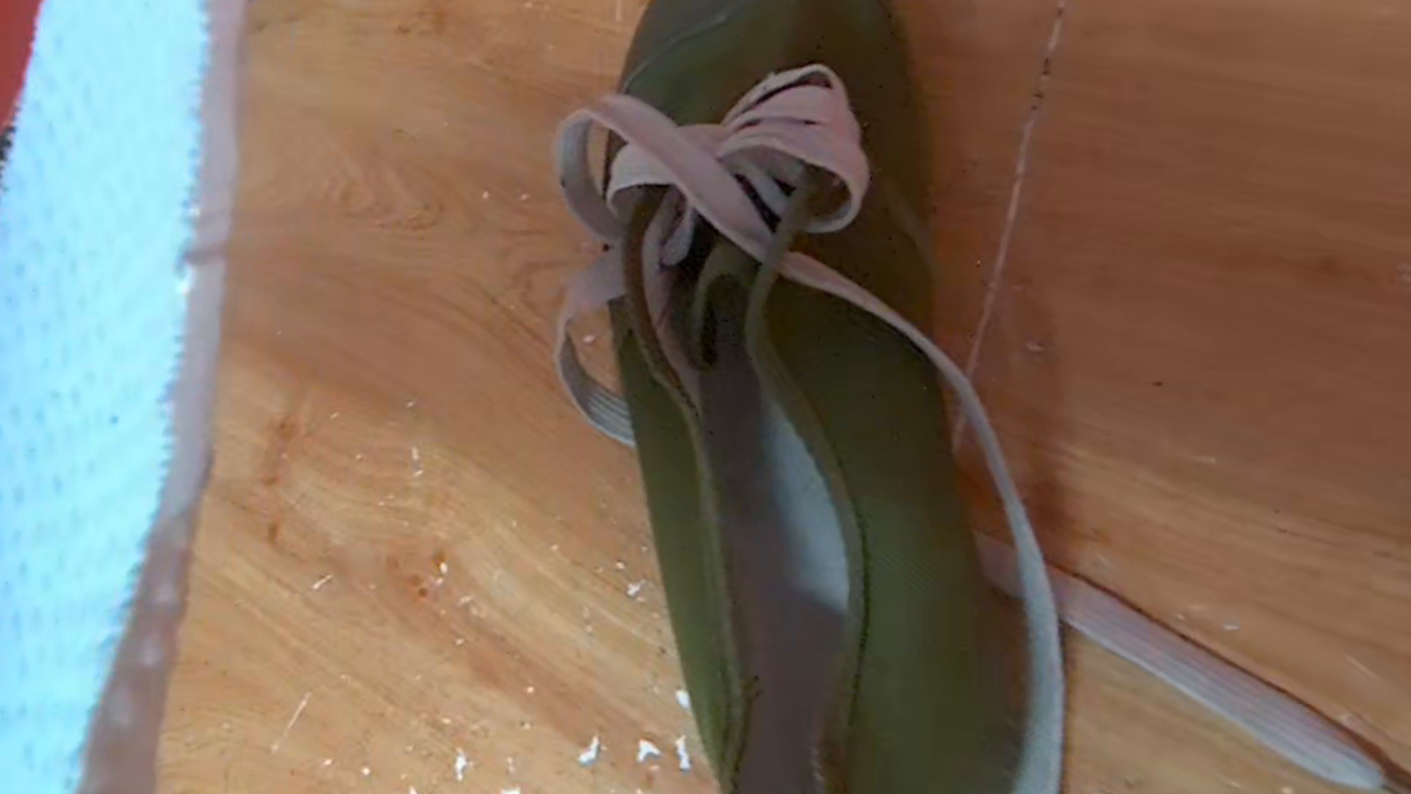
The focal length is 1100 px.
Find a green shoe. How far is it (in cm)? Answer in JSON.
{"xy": [765, 280], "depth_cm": 24.7}
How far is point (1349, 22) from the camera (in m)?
0.289
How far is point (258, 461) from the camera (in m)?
0.425
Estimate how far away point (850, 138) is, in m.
0.249
